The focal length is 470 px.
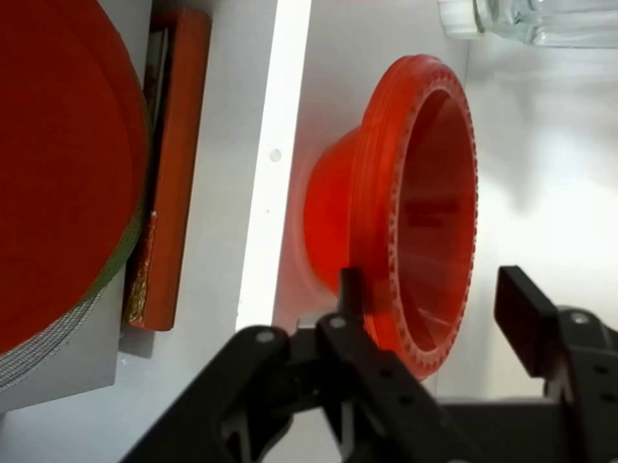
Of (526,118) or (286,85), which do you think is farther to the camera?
(526,118)

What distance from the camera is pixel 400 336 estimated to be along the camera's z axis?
0.179m

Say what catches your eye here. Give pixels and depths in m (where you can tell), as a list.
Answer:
- clear bottle (603, 22)
- red bowl (333, 199): 0.206 m

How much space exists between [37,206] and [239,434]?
19.32 inches

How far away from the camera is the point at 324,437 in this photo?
10.09 inches

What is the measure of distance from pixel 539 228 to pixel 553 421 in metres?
0.374

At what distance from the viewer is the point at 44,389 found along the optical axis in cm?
54.2

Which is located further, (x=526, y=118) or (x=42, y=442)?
(x=42, y=442)

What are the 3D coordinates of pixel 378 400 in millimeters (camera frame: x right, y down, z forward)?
(13, 31, 86)

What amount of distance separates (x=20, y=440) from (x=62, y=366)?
12.99 inches

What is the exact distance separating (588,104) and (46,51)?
52.9cm

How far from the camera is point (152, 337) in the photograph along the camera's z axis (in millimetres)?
673

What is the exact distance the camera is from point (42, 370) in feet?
1.772

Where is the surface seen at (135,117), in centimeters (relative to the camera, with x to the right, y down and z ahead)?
(-21.2, -14.0, 60.2)

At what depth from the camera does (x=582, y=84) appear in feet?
1.351

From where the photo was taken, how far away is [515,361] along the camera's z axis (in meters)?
0.421

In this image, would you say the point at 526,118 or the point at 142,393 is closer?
the point at 526,118

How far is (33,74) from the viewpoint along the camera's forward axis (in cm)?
49.3
